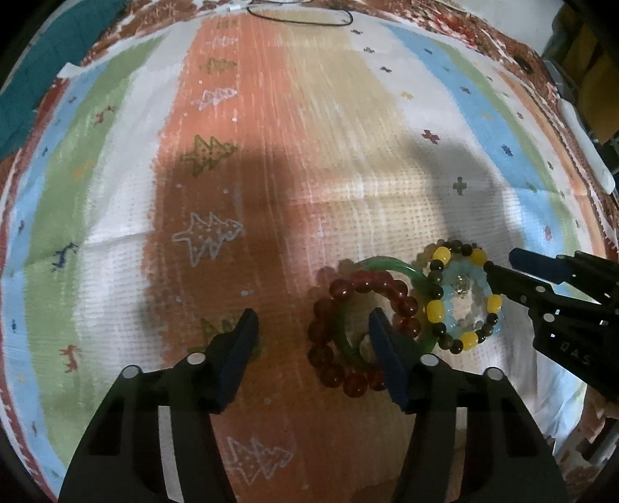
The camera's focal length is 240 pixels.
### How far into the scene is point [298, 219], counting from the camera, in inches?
~5.5 in

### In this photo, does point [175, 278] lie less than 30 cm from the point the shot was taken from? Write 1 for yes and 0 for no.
1

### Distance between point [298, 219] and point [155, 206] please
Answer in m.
~0.096 m

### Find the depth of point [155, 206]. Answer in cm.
~12.9 cm

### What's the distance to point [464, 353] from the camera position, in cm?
~13.4 cm

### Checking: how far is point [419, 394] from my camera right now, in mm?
~61 mm

